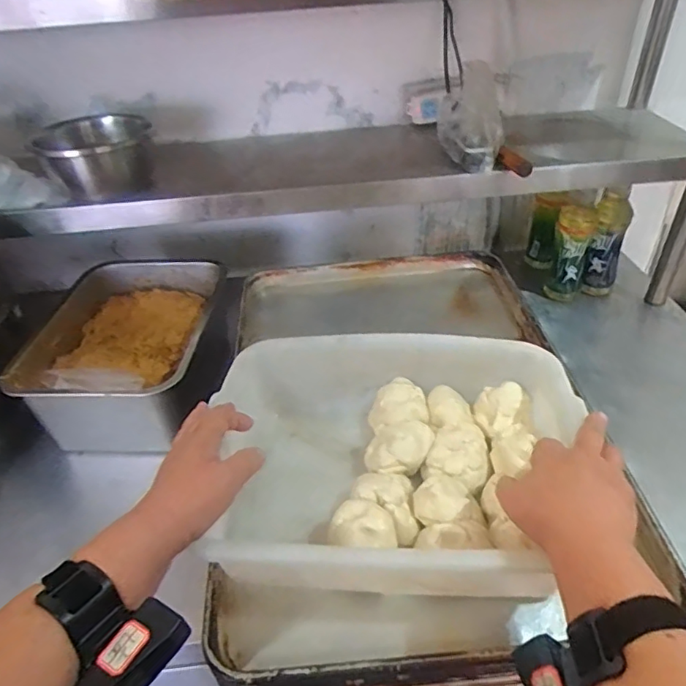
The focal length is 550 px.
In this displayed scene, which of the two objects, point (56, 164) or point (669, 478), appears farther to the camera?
point (56, 164)

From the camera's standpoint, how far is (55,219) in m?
0.894

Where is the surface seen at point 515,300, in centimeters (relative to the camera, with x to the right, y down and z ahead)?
(25.7, -6.2, 81.4)

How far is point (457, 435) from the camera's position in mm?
557

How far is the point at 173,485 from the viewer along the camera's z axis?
0.408m

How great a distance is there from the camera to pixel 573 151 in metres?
1.116

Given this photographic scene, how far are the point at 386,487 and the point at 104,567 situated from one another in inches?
9.91

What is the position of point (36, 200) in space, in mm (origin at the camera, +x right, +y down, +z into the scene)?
(-490, -228, 878)

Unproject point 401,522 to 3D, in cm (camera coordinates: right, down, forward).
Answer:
(5.3, 16.4, 50.0)

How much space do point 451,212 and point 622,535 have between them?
3.269 ft

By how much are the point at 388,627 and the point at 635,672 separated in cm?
22.8

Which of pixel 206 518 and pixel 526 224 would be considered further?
pixel 526 224

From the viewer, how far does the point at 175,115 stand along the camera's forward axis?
39.91 inches

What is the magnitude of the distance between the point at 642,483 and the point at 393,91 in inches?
31.73

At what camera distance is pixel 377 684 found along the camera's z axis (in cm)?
43.3

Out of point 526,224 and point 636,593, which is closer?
point 636,593

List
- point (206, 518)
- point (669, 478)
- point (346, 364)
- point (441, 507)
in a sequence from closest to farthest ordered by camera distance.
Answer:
point (206, 518) → point (441, 507) → point (346, 364) → point (669, 478)

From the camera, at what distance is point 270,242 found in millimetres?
1261

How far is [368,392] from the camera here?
65.1 cm

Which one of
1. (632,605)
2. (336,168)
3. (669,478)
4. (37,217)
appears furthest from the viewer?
(336,168)

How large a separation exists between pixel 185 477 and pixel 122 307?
67.3 cm

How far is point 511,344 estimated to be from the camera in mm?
591

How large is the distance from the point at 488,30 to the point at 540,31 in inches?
4.19
